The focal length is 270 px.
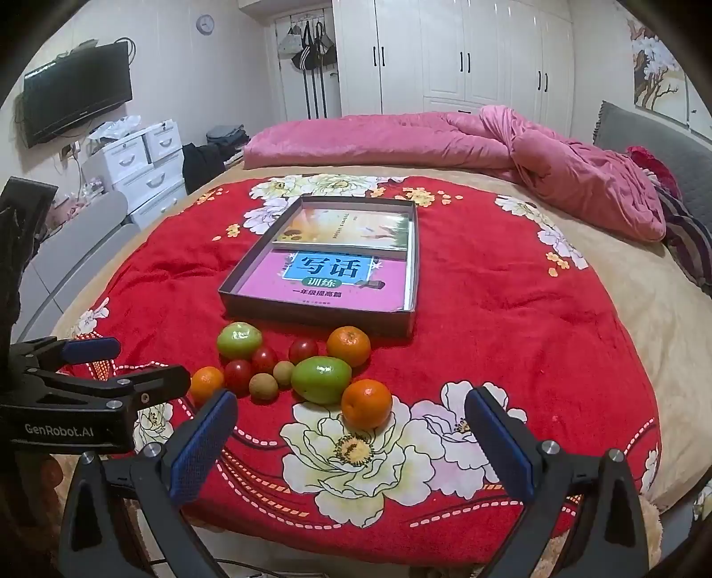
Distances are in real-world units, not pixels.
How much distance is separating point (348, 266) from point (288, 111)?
3.54 m

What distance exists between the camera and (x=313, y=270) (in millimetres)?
368

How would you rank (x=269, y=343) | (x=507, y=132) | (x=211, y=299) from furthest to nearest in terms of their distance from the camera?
(x=507, y=132)
(x=211, y=299)
(x=269, y=343)

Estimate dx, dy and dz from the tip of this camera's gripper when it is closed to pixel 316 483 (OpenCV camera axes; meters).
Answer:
(-0.031, 0.102, 0.057)

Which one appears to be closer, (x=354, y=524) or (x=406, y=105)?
(x=354, y=524)

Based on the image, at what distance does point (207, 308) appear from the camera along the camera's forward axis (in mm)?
318

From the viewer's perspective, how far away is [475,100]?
6.000 ft

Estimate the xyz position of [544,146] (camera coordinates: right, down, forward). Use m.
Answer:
(0.483, -0.416, 0.469)

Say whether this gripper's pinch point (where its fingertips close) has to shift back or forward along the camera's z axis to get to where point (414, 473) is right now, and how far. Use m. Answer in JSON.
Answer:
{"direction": "forward", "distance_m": 0.051}

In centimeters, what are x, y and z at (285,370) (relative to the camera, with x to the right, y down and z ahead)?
(-6.5, 5.6, 24.9)

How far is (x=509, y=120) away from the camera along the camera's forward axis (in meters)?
0.64

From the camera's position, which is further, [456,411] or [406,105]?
[406,105]

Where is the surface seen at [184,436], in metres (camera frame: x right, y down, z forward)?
(-0.056, 0.041, 0.070)

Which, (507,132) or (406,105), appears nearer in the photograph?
(507,132)

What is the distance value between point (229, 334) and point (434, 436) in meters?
0.22

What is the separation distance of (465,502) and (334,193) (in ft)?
1.92

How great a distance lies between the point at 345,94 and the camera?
2.06m

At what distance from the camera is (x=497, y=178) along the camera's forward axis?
0.70 m

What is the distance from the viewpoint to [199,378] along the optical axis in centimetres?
22.4

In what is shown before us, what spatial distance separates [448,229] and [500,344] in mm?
243

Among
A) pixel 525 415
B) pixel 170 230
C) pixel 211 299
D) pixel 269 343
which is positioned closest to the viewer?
pixel 525 415

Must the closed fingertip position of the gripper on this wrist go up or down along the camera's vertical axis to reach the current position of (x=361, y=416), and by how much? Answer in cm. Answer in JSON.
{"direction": "down", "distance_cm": 4.7}

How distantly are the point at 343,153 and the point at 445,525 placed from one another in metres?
0.90

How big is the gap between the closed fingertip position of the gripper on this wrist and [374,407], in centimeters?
8.5

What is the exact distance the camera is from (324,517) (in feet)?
0.56

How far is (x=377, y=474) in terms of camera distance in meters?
0.19

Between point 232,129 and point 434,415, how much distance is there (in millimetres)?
2548
